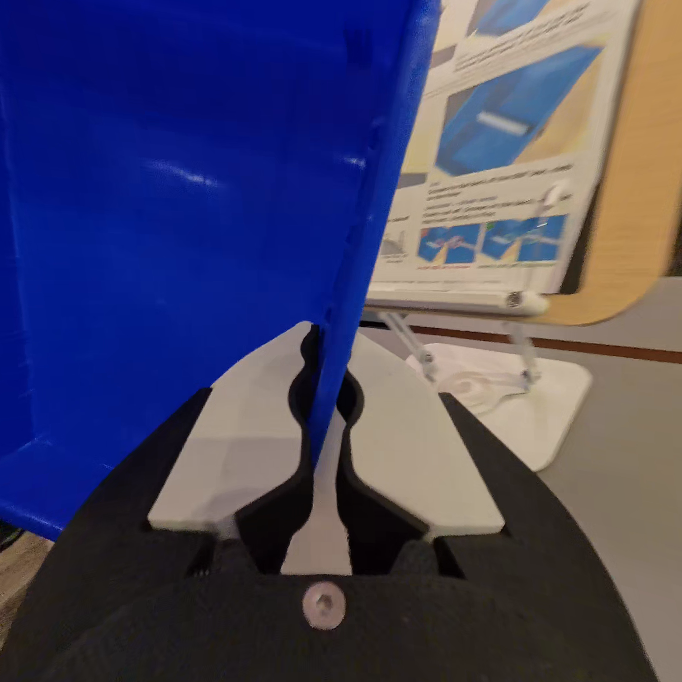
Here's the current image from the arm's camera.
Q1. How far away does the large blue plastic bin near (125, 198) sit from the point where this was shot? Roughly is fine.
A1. 18 cm

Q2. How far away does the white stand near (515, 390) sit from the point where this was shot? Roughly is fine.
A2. 43 cm

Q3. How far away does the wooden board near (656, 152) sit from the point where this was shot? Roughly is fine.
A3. 25 cm

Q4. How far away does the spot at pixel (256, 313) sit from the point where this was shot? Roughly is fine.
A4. 19 cm

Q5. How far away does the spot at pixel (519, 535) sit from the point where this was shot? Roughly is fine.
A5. 6 cm

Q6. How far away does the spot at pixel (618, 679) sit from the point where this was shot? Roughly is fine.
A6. 5 cm

